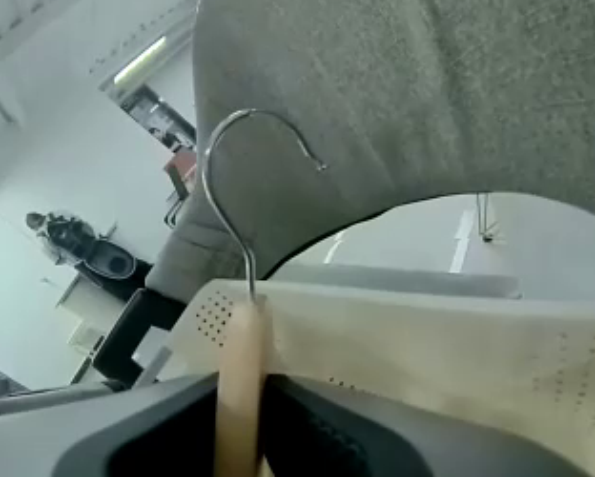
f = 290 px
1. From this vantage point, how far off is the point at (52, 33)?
approx. 1.9 meters
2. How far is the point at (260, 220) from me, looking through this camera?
approx. 0.3 meters
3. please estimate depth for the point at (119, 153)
approx. 3.0 meters
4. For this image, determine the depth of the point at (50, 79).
approx. 2.5 meters
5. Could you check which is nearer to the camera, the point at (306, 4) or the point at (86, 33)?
the point at (306, 4)
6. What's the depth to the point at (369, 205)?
approx. 0.3 meters
